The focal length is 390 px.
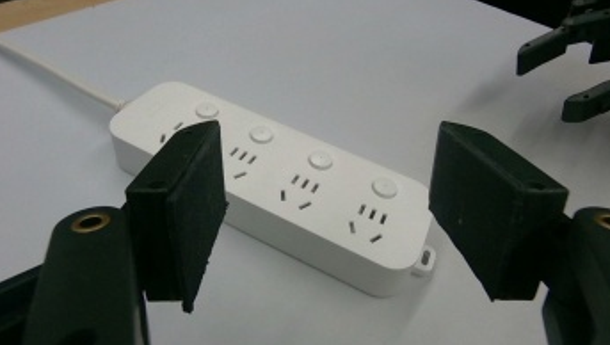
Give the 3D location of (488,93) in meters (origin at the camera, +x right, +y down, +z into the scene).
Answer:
(0.176, -0.076, 0.370)

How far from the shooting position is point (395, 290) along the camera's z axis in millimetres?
213

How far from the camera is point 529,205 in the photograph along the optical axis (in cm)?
7.6

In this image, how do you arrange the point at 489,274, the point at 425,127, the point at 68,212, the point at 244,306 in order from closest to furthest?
the point at 489,274 < the point at 244,306 < the point at 68,212 < the point at 425,127

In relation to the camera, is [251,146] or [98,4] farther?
[98,4]

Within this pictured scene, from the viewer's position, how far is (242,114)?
0.851ft

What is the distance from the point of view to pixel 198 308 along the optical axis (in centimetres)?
20.1

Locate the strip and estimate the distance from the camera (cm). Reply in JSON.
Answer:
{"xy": [281, 180], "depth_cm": 22.5}

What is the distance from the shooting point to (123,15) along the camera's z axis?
0.389 meters

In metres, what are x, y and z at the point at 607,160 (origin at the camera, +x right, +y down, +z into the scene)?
(0.252, -0.010, 0.321)

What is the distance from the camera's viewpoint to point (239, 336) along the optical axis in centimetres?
19.4

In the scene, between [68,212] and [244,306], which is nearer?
[244,306]

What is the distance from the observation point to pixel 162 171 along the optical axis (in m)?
0.081

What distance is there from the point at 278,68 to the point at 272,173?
16.2 cm

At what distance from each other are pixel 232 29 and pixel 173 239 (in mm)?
361

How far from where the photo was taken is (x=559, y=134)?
0.339 meters

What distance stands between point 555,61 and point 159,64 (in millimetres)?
422

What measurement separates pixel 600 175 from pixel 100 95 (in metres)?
0.389
